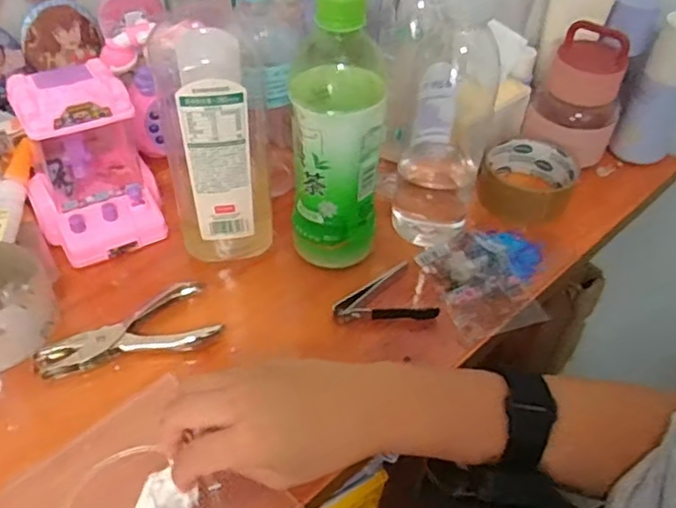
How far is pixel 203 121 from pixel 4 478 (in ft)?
0.817

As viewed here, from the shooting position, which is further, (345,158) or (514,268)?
(514,268)

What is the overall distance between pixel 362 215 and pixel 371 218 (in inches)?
0.73

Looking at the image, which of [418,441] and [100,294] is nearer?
[418,441]

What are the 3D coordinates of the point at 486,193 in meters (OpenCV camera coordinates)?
(0.130, -0.052, 0.535)

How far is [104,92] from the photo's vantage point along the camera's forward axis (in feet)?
1.479

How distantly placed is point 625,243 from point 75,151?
615 millimetres

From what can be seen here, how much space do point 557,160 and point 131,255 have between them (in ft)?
1.224

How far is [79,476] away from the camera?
0.369m

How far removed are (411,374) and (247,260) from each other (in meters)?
0.225

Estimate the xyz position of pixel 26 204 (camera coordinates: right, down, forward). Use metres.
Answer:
(-0.253, -0.040, 0.500)

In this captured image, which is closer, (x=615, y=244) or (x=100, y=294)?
(x=100, y=294)

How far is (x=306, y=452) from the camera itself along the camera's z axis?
317 mm

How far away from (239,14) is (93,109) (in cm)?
12.6

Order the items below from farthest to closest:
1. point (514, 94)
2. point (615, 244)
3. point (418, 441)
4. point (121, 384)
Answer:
point (615, 244) > point (514, 94) > point (121, 384) > point (418, 441)

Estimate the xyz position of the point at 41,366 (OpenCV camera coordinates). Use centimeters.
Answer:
(-19.9, 7.6, 41.3)

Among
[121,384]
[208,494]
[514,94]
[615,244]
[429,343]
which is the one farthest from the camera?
[615,244]

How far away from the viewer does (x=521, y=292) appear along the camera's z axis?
1.574 feet

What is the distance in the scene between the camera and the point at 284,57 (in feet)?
1.512

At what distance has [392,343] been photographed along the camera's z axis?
18.23 inches

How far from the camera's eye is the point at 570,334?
0.781 meters

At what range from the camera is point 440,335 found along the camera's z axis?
46.3cm

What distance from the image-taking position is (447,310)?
47.1 cm
